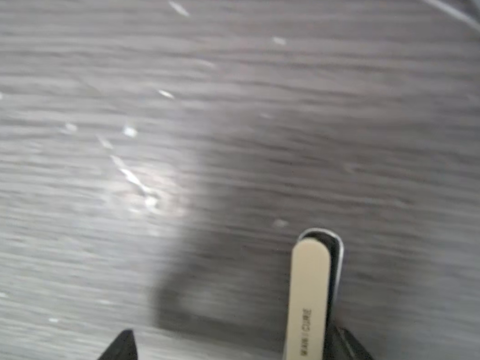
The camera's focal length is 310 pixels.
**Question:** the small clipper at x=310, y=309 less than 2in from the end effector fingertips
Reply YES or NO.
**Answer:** YES

